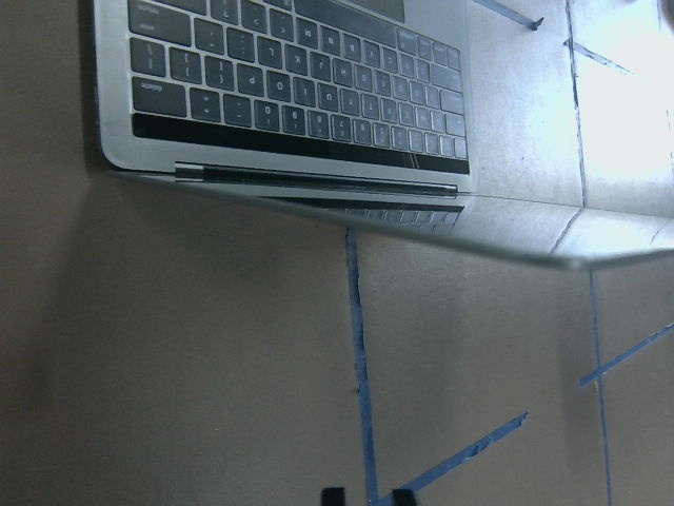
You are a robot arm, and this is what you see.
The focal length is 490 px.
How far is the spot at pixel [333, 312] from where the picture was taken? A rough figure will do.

12 inches

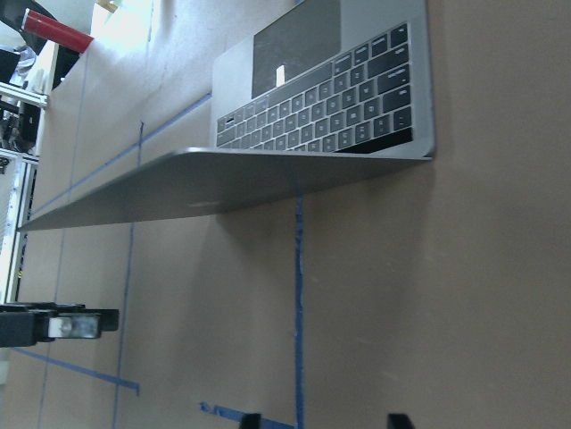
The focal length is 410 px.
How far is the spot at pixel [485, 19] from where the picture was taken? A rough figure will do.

12 inches

